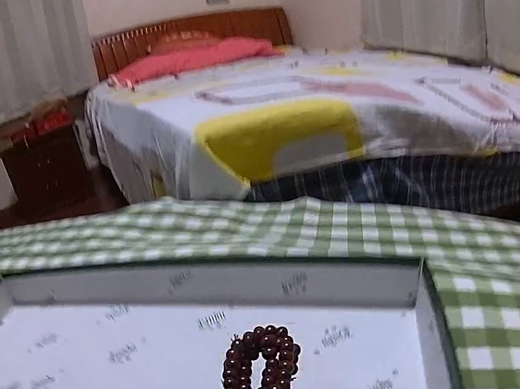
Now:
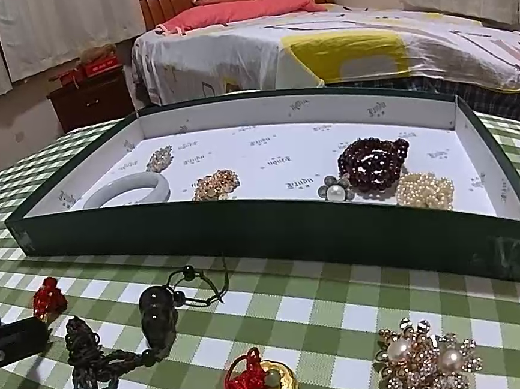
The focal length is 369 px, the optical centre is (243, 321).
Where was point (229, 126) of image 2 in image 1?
[100, 302]
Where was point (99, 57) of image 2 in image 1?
[50, 114]
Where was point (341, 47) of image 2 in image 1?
[274, 130]
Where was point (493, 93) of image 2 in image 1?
[466, 159]
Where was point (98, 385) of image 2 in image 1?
out of view
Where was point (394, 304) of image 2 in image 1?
out of view
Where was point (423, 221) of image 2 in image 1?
out of view
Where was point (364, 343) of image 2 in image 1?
out of view
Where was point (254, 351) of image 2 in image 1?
out of view
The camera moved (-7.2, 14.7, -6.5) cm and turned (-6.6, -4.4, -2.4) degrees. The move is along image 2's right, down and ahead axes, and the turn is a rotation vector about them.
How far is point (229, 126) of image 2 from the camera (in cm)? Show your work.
In image 1: (100, 302)
Lens distortion: too large to triangulate
Estimated depth: about 33.3 cm
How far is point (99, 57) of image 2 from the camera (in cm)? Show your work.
In image 1: (50, 114)
Lens distortion: too large to triangulate
Estimated depth: about 161.2 cm
